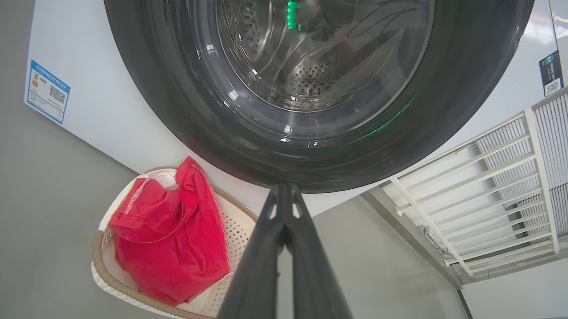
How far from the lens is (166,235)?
1.248 ft

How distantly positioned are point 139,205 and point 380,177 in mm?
381

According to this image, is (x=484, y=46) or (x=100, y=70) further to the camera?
(x=100, y=70)

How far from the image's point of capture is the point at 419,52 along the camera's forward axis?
0.276 metres

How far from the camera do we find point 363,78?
1.103 ft

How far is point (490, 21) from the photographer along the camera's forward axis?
8.72 inches

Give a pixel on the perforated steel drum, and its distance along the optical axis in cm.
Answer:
(311, 79), 36.9 cm

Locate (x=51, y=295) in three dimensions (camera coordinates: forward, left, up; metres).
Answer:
(0.308, 0.356, -0.217)

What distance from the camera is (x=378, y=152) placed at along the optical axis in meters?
0.344

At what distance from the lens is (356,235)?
3.740 ft

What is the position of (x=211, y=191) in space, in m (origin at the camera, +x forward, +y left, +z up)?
(0.452, 0.148, -0.077)

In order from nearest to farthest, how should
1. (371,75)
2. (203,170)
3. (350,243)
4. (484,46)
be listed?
(484,46)
(371,75)
(203,170)
(350,243)

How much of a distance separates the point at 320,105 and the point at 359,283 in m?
0.881

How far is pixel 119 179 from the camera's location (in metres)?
0.470

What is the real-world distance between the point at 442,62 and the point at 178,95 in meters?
0.362

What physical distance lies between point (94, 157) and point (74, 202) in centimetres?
10.7

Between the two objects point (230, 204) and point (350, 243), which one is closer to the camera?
point (230, 204)

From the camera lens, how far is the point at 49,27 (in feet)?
1.017

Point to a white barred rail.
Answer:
(488, 177)
